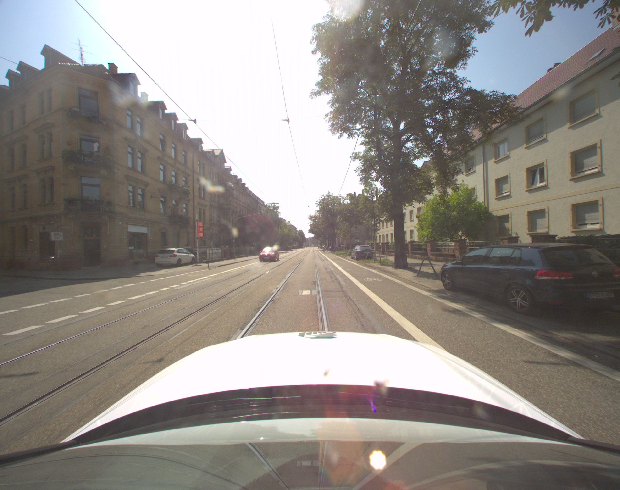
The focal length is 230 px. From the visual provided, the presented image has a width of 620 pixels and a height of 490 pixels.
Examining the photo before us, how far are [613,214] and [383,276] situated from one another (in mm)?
12106

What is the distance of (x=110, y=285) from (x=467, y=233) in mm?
23444

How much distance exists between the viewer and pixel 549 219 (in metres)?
14.8

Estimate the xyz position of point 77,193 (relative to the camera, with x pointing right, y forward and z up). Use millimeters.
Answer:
(-18772, 18394, 3919)

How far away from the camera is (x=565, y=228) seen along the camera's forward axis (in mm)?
13928

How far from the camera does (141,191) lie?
23336 millimetres

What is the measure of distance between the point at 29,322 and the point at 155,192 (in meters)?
24.1

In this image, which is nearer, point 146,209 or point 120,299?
point 120,299

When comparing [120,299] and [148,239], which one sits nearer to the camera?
[120,299]

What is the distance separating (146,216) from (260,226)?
2604 cm

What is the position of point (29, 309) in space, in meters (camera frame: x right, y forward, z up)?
(-7.66, 6.24, -1.75)

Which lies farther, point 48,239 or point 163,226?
point 163,226

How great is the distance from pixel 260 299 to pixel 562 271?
683cm

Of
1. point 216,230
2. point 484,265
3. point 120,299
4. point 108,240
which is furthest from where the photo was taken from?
point 216,230

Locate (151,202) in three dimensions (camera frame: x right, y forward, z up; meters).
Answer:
(-16.97, 24.19, 4.26)

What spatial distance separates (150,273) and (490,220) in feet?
87.6

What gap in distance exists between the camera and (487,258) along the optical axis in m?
5.98

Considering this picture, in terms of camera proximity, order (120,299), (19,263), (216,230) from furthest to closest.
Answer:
(216,230) > (19,263) > (120,299)

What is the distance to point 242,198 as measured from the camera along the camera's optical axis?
185 feet

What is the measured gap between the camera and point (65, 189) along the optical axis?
18.0 meters

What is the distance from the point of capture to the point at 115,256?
19.6m

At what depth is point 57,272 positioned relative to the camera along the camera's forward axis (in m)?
17.4

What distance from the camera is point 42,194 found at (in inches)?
762
